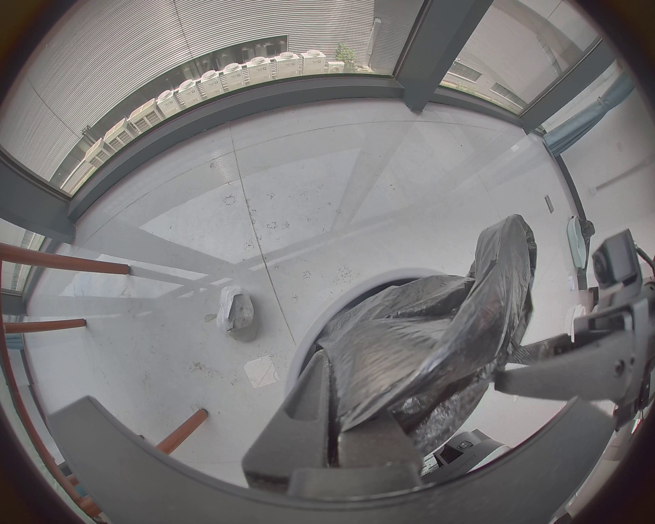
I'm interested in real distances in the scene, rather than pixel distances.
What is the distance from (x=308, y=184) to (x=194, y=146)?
370 millimetres

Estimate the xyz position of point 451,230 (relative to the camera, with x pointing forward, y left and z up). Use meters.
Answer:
(0.442, -0.352, 0.090)

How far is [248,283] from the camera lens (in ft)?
1.165

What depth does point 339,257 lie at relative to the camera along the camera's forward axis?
15.34 inches

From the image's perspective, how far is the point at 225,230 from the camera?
36.3cm

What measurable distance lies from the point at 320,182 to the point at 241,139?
268 millimetres

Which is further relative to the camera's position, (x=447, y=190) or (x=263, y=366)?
(x=447, y=190)

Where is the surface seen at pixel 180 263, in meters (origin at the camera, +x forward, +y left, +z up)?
(0.337, 0.340, -0.003)

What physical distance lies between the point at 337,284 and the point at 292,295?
9.8 cm

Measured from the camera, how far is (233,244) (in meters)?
0.362

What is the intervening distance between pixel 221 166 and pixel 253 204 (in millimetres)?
157

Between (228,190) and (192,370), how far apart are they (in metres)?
0.433

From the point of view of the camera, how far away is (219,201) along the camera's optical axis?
14.58 inches

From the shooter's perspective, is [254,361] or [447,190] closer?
[254,361]

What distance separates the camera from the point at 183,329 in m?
0.316

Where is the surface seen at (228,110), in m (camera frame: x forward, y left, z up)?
(0.363, 0.285, 0.431)

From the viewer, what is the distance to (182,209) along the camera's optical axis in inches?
13.91

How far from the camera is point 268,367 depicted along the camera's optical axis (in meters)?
0.333

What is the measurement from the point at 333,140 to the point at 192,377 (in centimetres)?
70.4

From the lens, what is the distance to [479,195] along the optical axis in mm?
485
